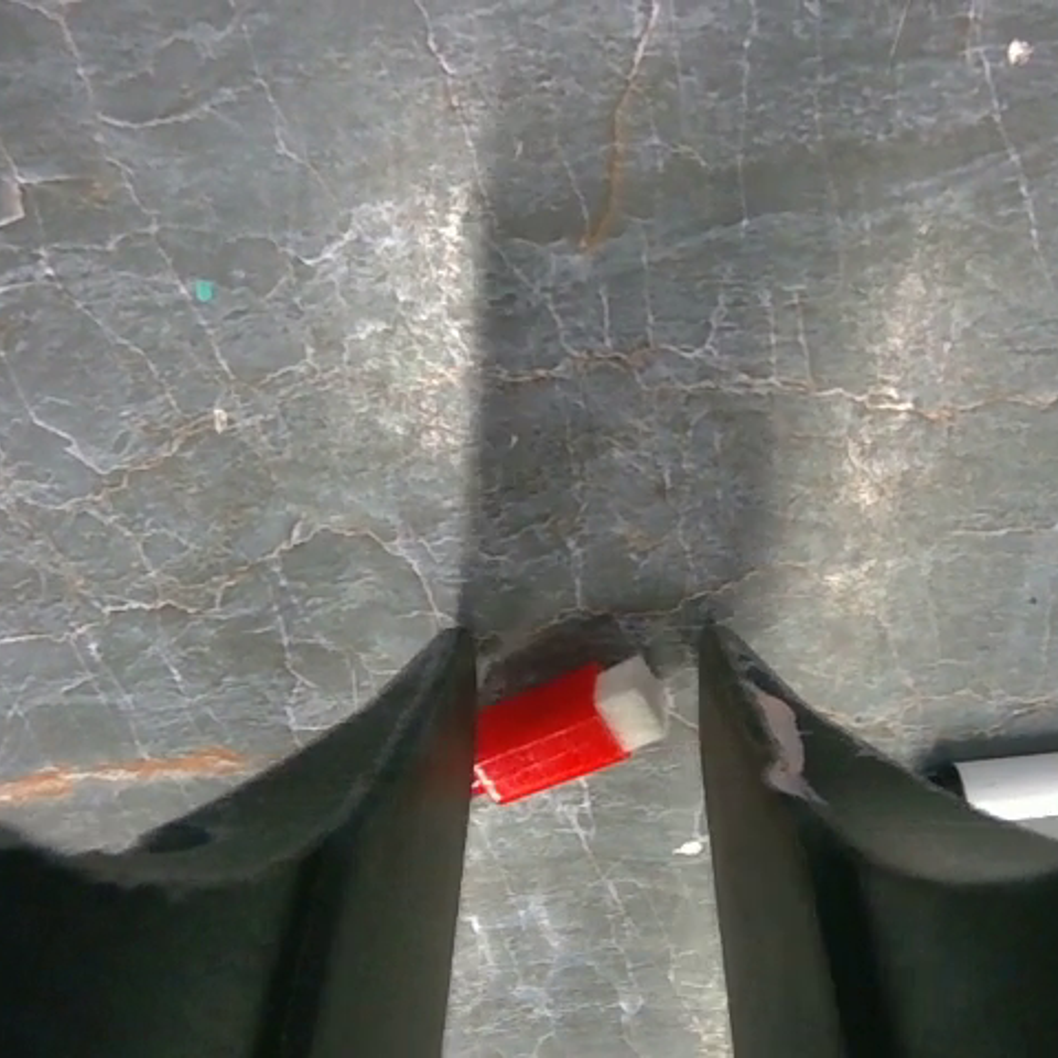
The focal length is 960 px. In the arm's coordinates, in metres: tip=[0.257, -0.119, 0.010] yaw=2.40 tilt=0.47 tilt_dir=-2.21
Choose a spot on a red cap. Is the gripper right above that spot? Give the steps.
Red cap: pixel (580, 721)
Where the gripper would land: (586, 651)
Gap right in the picture: about 0.000 m
Gap up in the picture: about -0.007 m
Picture right, in the arm's axes = (cos(yaw), sin(yaw)) = (cos(2.40), sin(2.40)) = (-0.737, 0.675)
Picture up, in the arm's axes = (-sin(yaw), cos(yaw)) = (-0.675, -0.737)
Move = gap right * picture right + gap up * picture up = 0.000 * (-0.737, 0.675) + (-0.007) * (-0.675, -0.737) = (0.005, 0.005) m
New position = tip + move = (0.257, -0.119) + (0.005, 0.005) = (0.262, -0.114) m
Distance to move = sqrt(0.005^2 + 0.005^2) = 0.007 m
Lined up (within 0.02 m)? 0.007 < 0.02, so yes
